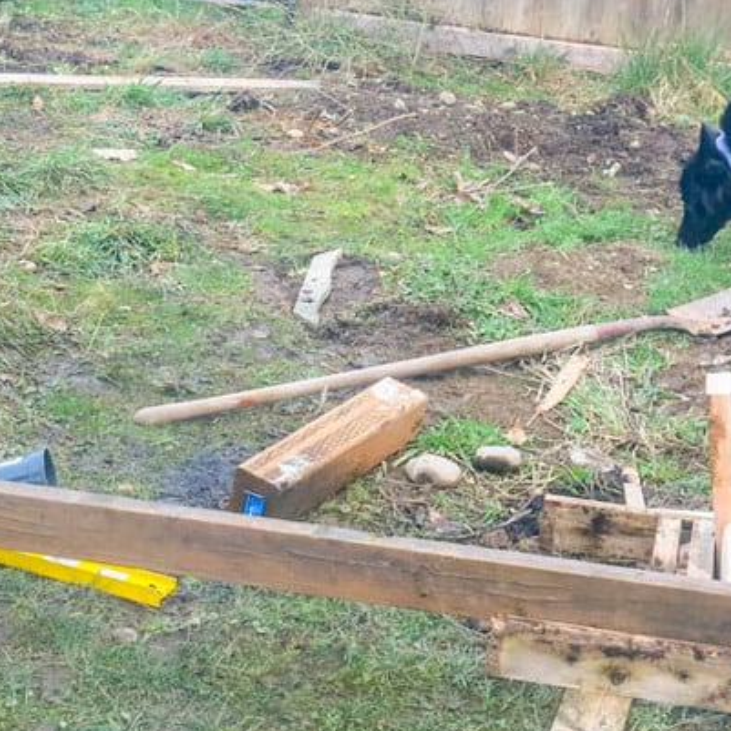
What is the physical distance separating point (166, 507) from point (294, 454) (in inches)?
36.0

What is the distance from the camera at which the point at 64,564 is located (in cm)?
340

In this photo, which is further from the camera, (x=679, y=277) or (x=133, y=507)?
(x=679, y=277)

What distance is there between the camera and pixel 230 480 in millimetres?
3921

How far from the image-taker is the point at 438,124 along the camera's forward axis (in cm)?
702

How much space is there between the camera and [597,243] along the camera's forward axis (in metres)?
5.82

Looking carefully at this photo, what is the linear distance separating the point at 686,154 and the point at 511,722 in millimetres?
4307

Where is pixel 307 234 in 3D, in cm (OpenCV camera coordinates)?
(-22, -49, 568)

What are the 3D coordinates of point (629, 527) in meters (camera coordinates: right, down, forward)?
(0.60, 0.36, 3.53)

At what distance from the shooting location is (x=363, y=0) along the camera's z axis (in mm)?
8350

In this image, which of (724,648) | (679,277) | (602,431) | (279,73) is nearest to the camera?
(724,648)

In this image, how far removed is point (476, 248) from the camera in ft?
18.4

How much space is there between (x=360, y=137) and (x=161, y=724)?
4.23 metres

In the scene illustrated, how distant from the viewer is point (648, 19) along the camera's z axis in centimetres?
802

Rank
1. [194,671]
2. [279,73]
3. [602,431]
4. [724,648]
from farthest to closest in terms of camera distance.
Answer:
[279,73], [602,431], [194,671], [724,648]

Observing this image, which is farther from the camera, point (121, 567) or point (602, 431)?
point (602, 431)

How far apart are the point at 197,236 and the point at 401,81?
2.52 meters

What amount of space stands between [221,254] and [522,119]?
2.27 meters

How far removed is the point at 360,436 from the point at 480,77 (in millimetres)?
4410

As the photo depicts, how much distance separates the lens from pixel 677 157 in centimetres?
684

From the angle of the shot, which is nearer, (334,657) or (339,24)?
(334,657)

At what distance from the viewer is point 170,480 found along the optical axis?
391 cm

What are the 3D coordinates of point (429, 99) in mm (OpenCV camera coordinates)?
(314, -1307, 7504)
